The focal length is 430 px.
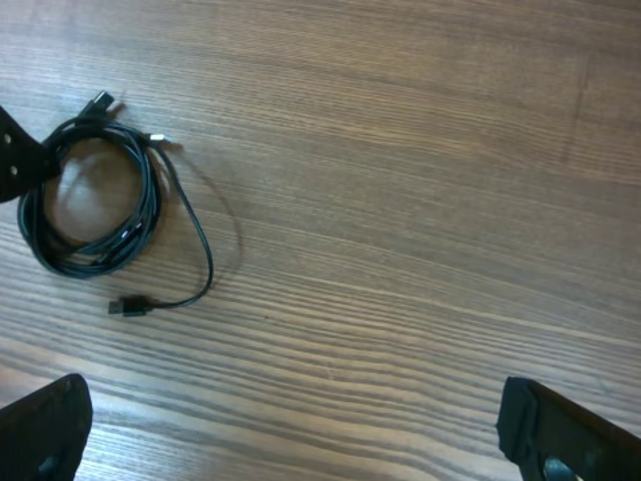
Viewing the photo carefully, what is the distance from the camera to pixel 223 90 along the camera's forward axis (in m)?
0.369

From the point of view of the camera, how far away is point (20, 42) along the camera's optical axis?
1.254 ft

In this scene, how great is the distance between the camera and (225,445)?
13.36 inches

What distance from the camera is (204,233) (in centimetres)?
35.7

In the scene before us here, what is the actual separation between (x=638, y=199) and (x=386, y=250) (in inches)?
7.86

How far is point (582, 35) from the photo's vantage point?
0.361 m

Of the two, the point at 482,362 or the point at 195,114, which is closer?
the point at 482,362

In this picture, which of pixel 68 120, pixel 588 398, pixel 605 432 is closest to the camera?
pixel 605 432

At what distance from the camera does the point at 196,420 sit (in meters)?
0.342

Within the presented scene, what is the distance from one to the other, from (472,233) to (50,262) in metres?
0.346

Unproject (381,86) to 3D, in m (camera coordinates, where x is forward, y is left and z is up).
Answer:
(0.364, -0.050, 0.129)

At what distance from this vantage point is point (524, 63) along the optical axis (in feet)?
1.185

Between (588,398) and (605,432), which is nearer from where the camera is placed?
(605,432)

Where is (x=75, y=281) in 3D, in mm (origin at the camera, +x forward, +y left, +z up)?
(357, 208, -35)

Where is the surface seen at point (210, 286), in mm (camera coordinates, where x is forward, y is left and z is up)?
(352, 91, -38)

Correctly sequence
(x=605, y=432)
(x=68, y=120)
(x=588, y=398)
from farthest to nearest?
1. (x=68, y=120)
2. (x=588, y=398)
3. (x=605, y=432)

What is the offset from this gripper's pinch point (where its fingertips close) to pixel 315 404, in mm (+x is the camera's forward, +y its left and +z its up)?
(245, 0, -94)

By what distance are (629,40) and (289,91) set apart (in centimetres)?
28.0

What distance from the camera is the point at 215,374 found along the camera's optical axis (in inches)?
13.58

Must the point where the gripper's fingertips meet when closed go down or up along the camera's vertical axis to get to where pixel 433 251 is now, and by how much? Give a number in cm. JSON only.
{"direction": "up", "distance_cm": 2.6}

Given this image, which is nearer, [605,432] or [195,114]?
[605,432]

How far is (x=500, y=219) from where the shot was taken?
13.72 inches

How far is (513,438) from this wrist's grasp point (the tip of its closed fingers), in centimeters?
4.7

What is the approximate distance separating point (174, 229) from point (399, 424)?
23.9 cm

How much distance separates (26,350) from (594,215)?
477 mm

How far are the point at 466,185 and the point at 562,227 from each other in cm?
8.1

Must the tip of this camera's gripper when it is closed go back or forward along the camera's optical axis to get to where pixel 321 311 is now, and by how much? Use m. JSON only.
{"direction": "forward", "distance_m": 0.252}
